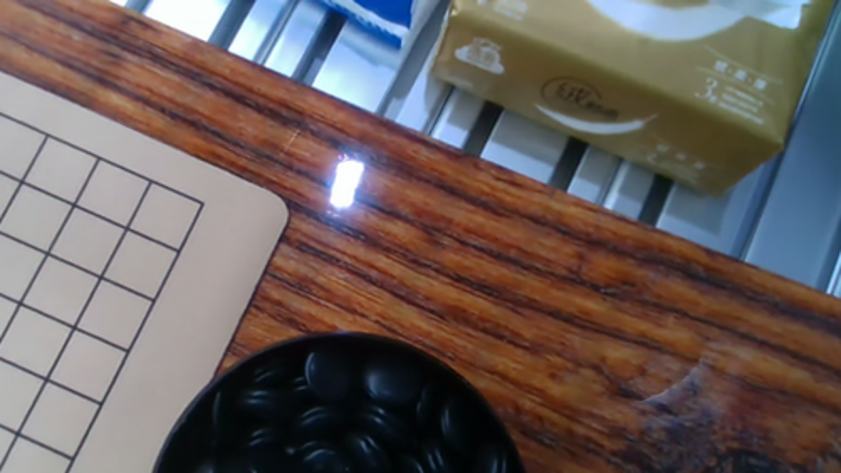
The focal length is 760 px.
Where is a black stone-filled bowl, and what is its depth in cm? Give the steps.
Pixel: (339, 411)
Endpoints: (167, 440), (510, 437)
Span in the image = √((510 - 167)² + (440 - 437)²) = 343 px
Real span ≈ 11.4 cm
Depth = focal length × real span / span in the image = 760 × 11.4 / 343 = 25.3 cm
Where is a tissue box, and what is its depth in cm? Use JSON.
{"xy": [663, 77], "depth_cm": 27.6}
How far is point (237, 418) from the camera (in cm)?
25.6
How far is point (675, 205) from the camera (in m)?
0.33
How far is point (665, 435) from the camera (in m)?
0.30
